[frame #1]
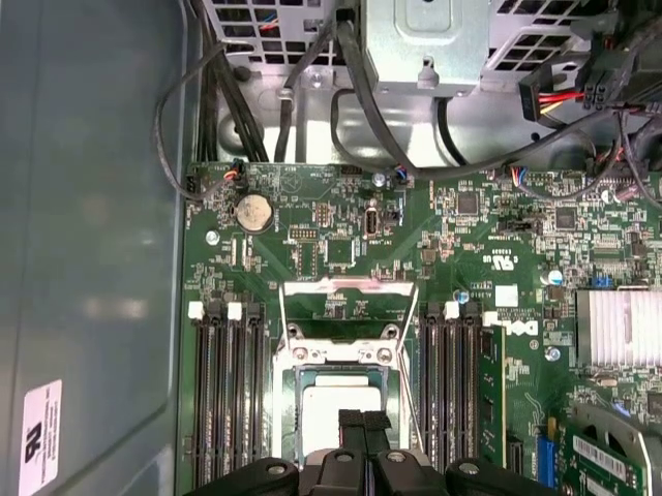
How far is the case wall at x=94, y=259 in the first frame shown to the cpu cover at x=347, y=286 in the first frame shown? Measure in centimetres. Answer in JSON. {"estimate_cm": 12.8}
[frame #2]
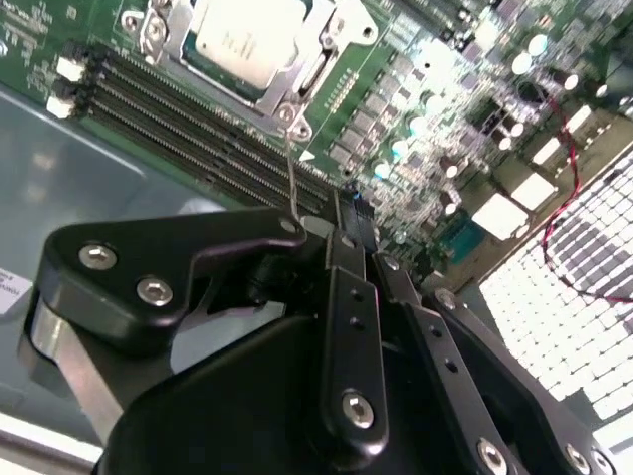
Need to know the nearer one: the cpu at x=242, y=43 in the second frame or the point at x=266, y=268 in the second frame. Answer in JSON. {"estimate": "point at x=266, y=268 in the second frame"}
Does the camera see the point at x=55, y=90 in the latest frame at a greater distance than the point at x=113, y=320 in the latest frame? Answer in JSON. {"estimate": true}
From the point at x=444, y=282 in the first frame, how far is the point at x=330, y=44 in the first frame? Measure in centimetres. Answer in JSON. {"estimate_cm": 14.6}
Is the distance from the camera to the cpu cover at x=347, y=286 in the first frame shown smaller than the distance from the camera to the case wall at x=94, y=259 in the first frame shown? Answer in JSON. {"estimate": false}
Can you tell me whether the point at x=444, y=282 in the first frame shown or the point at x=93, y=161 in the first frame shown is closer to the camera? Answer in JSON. {"estimate": "point at x=93, y=161 in the first frame shown"}
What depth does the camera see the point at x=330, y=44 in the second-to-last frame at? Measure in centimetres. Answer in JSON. {"estimate_cm": 22.2}
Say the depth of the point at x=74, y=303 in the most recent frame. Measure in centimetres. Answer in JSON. {"estimate_cm": 6.8}
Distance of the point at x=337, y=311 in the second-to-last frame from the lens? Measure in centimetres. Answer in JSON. {"estimate_cm": 23.1}
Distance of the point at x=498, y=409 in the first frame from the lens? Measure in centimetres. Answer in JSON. {"estimate_cm": 20.2}
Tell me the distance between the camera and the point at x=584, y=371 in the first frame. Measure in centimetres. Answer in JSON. {"estimate_cm": 23.1}
